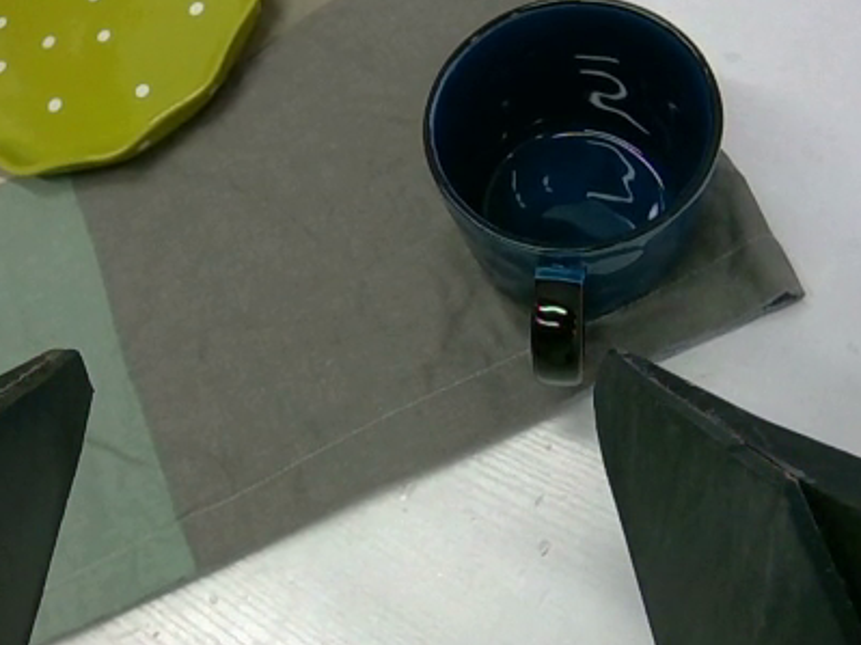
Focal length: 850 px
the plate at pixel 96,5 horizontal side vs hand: left
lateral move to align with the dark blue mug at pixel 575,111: right by 9.0 cm
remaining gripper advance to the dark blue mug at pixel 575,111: 17.2 cm
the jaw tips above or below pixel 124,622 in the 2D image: above
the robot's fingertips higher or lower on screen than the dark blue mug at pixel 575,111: lower
